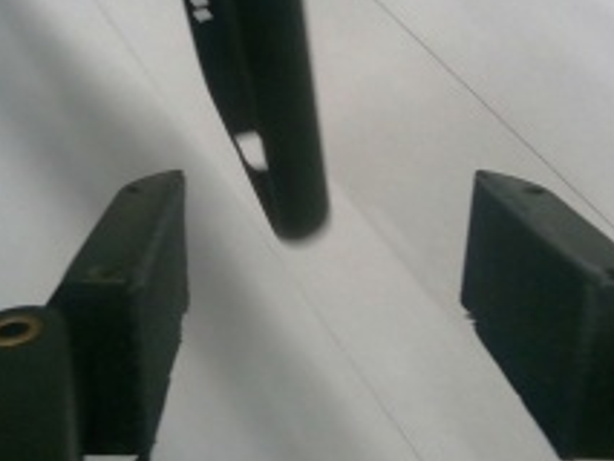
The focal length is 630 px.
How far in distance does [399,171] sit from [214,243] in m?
0.066

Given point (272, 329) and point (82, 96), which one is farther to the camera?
point (82, 96)

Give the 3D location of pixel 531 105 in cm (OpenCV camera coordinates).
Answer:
(7.9, -4.4, 22.3)

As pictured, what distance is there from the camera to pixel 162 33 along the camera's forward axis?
0.798ft

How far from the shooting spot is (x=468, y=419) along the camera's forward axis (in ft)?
0.589

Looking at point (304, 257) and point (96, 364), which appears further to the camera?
point (304, 257)

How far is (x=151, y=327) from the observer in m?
0.080

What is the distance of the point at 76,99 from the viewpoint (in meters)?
0.231

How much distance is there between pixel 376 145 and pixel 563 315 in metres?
0.146

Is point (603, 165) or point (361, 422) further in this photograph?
point (603, 165)

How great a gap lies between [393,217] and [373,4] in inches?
3.71

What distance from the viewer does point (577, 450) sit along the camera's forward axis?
3.13 inches

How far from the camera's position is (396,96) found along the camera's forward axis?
226 mm

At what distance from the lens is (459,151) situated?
0.216 meters

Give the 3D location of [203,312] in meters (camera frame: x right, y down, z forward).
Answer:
(-0.032, 0.025, 0.194)

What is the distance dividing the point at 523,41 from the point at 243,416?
16.7 centimetres

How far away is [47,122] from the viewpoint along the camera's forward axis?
0.744ft

